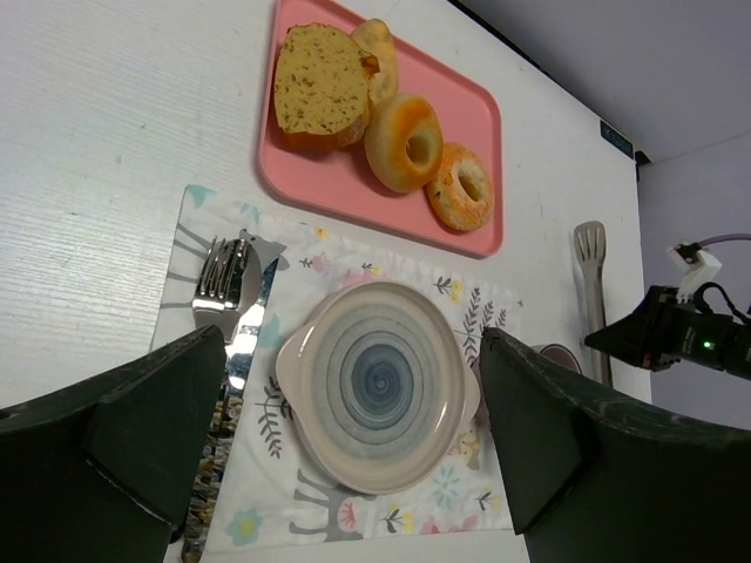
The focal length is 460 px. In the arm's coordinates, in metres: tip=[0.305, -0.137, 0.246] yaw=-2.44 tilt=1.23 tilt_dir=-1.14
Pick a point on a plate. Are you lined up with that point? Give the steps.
Plate: at (378, 385)
Going straight down, the gripper lands at: (170, 374)
Error right in the picture ≈ 0.177 m
Error up in the picture ≈ -0.003 m
Picture right, in the arm's axes = (cos(yaw), sin(yaw)) = (cos(-2.44), sin(-2.44)) = (-0.764, -0.645)
Picture up, in the arm's axes = (-sin(yaw), cos(yaw)) = (0.645, -0.764)
Move = error right · picture right + error up · picture up = 0.177 · (-0.764, -0.645) + (-0.003) · (0.645, -0.764) = (-0.137, -0.112) m
Target = tip + move = (0.305, -0.137) + (-0.137, -0.112) = (0.168, -0.249) m
Distance to move = √((-0.137)² + (-0.112)²) = 0.177 m
Lined up (within 0.02 m)? 0.177 ≥ 0.02, so no
